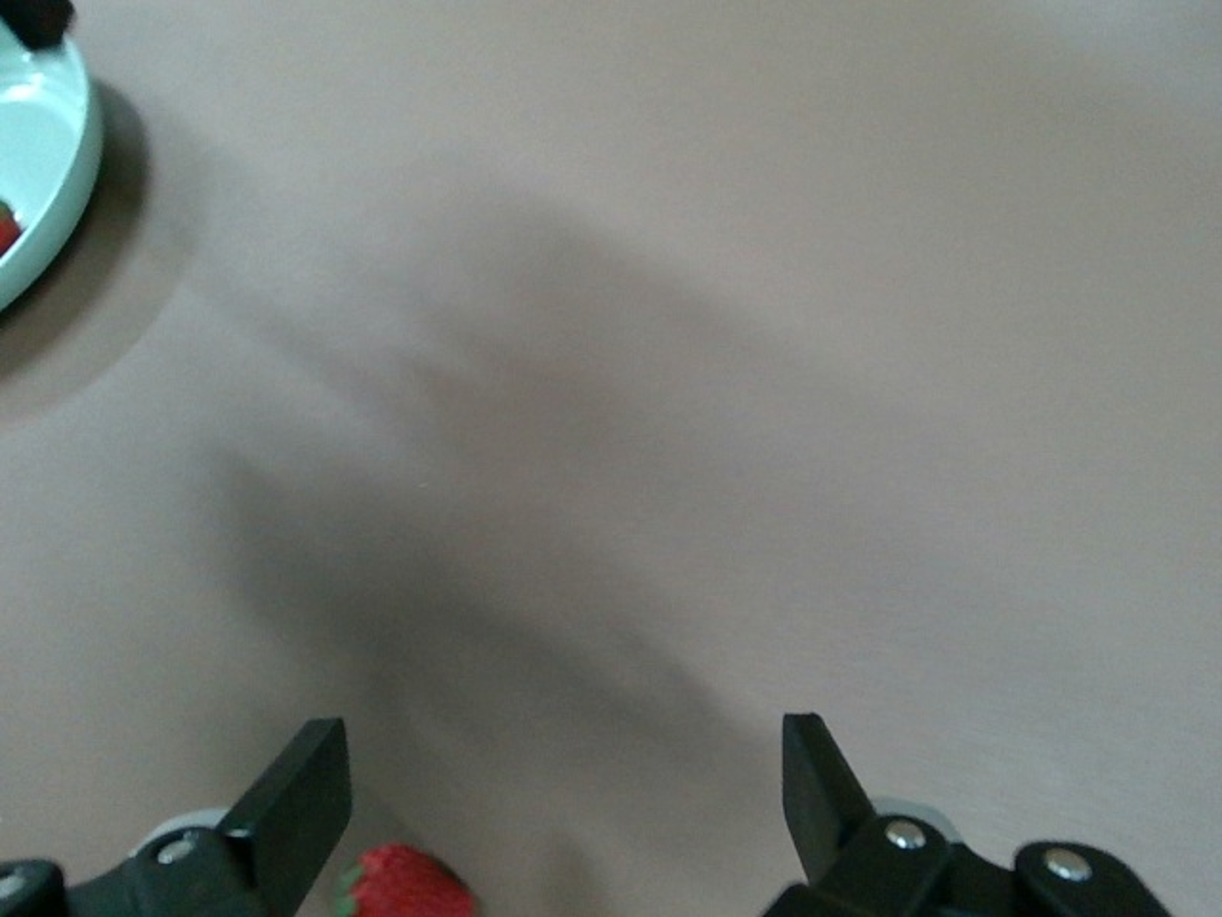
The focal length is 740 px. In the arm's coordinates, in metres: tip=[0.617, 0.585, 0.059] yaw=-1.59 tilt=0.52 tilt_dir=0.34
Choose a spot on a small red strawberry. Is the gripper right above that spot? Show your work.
Small red strawberry: pixel (396, 879)
Going straight down, the gripper lands at: (619, 733)
Offset right in the picture: about -0.062 m
Offset up in the picture: about -0.038 m
Picture right, in the arm's axes = (cos(yaw), sin(yaw)) = (cos(-1.59), sin(-1.59)) = (-0.019, -1.000)
Picture up, in the arm's axes = (-sin(yaw), cos(yaw)) = (1.000, -0.019)
Move = offset right * picture right + offset up * picture up = -0.062 * (-0.019, -1.000) + (-0.038) * (1.000, -0.019) = (-0.037, 0.063) m
Target = tip + move = (0.617, 0.585) + (-0.037, 0.063) = (0.580, 0.648) m
Distance to move = sqrt((-0.037)^2 + 0.063^2) = 0.073 m
Lined up (within 0.02 m)? 0.073 >= 0.02, so no
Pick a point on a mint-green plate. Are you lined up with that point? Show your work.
Mint-green plate: pixel (48, 100)
Going straight down, the gripper lands at: (619, 733)
Offset right in the picture: about -0.275 m
Offset up in the picture: about 0.292 m
Picture right, in the arm's axes = (cos(yaw), sin(yaw)) = (cos(-1.59), sin(-1.59)) = (-0.019, -1.000)
Picture up, in the arm's axes = (-sin(yaw), cos(yaw)) = (1.000, -0.019)
Move = offset right * picture right + offset up * picture up = -0.275 * (-0.019, -1.000) + 0.292 * (1.000, -0.019) = (0.297, 0.269) m
Target = tip + move = (0.617, 0.585) + (0.297, 0.269) = (0.914, 0.854) m
Distance to move = sqrt(0.297^2 + 0.269^2) = 0.401 m
Lined up (within 0.02 m)? 0.401 >= 0.02, so no
